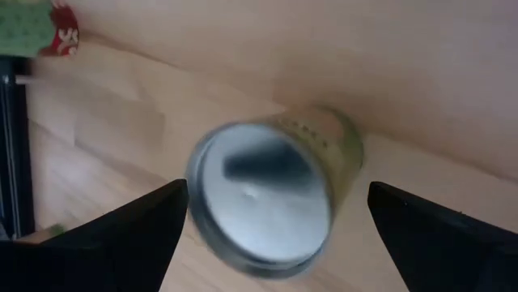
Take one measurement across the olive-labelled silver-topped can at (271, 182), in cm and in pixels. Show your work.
True span ≈ 6.5 cm
Opposite edges: (196, 147), (335, 212)
Span in the image = √((335 - 196)² + (212 - 147)²) = 153 px
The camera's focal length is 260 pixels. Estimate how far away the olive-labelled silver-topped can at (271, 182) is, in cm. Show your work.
Depth = focal length · true span / span in the image = 260 · 6.5 / 153 = 11.0 cm
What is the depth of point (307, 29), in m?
0.18
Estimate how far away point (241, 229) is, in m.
0.12
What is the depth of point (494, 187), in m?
0.15
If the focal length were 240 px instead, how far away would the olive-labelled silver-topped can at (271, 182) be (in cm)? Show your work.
Depth = focal length · true span / span in the image = 240 · 6.5 / 153 = 10.2 cm
